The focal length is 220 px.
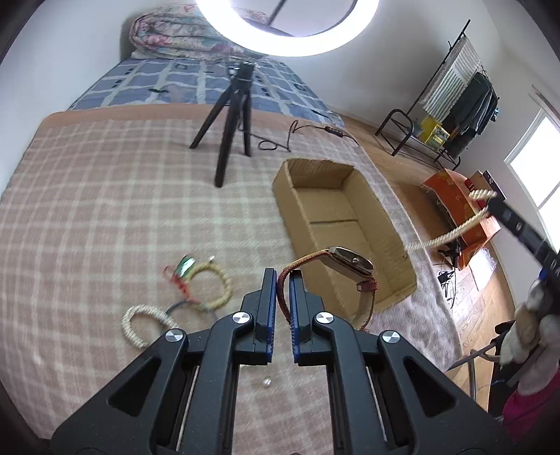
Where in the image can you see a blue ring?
(177, 308)

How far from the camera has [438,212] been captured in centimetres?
143.5

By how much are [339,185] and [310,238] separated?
0.209m

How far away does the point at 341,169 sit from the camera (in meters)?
0.400

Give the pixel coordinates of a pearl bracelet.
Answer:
[139, 319]

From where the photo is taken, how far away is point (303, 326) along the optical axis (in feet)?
0.250

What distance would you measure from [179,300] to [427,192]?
187.8cm

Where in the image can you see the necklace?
(451, 232)

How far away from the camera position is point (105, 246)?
8.31 inches

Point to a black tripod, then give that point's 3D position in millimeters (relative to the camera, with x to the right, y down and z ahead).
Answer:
[231, 116], at (-75, -158, 293)

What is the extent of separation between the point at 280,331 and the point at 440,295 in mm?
404

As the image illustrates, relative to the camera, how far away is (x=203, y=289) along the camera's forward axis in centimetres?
23.9

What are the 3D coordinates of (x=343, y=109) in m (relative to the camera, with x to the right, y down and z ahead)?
(0.597, -1.067, 1.811)

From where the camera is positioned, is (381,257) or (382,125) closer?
(381,257)

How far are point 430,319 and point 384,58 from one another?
80.42 inches

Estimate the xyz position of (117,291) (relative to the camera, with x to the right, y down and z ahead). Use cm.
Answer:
(-19.3, 8.3, 19.1)

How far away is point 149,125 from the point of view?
14.48 inches

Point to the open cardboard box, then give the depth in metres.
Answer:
(336, 224), 0.377 metres

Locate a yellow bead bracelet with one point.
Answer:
(213, 283)

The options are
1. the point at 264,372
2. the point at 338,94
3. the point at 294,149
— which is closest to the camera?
the point at 264,372

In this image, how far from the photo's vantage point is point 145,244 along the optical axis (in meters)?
0.239

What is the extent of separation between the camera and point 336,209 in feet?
1.301

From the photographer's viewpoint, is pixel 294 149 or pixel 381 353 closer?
pixel 381 353
